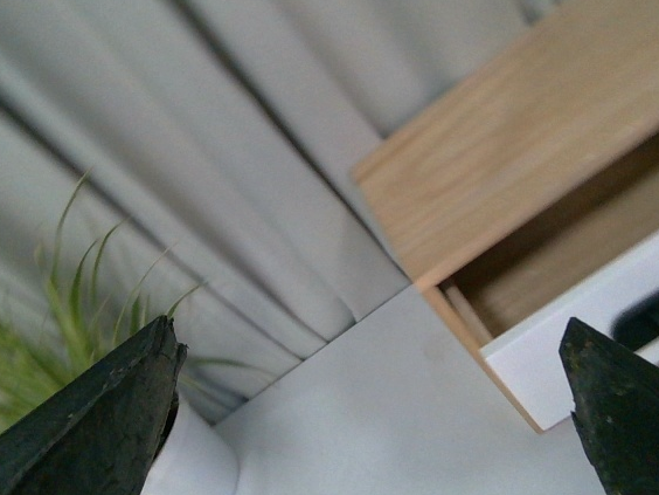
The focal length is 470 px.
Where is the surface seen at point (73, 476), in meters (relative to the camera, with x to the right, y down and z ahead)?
(-0.037, 0.033, 0.065)

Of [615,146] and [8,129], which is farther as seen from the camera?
[8,129]

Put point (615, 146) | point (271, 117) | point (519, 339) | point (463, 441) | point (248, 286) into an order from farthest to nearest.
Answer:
1. point (248, 286)
2. point (271, 117)
3. point (463, 441)
4. point (615, 146)
5. point (519, 339)

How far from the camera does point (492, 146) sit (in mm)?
389

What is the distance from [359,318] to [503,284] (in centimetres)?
33.5

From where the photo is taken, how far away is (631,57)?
354 millimetres

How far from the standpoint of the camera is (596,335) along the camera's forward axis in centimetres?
9.3

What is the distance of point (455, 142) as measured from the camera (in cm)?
44.4

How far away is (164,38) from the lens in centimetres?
44.9

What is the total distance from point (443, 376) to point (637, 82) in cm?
34.2

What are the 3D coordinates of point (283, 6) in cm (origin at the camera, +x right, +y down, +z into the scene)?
(-4.6, -24.2, 46.3)

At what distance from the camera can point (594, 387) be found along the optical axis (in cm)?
8.7

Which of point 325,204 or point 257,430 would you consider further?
point 257,430

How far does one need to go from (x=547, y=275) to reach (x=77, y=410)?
1.158 feet

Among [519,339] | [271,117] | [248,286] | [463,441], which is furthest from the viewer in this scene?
[248,286]

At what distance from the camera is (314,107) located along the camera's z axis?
20.31 inches

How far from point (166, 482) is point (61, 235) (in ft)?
0.998

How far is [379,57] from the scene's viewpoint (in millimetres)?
518

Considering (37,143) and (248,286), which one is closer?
(37,143)

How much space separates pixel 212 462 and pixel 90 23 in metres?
0.515

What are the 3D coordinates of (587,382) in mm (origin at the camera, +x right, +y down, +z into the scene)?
(49, 26, 89)

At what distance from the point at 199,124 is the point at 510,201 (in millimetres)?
335

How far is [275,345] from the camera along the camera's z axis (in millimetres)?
681
